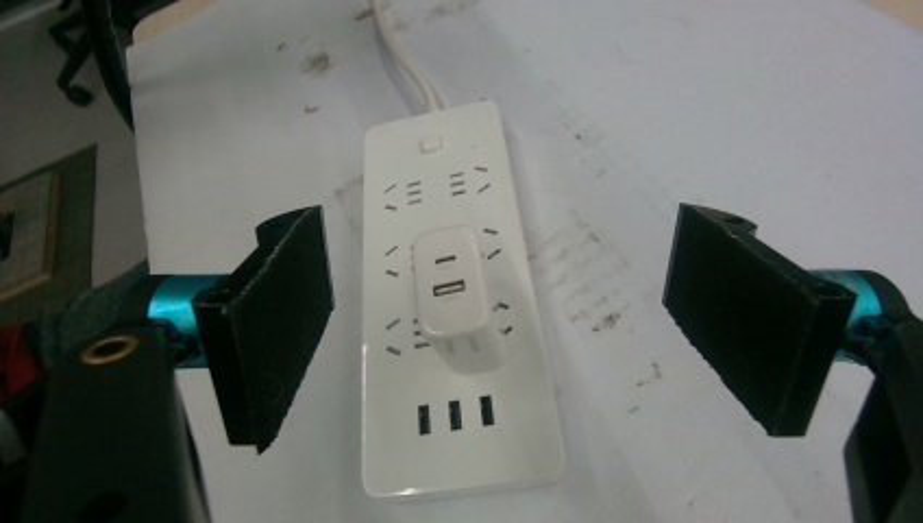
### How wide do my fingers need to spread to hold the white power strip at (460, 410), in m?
0.08 m.

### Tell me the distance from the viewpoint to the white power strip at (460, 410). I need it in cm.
20 cm.

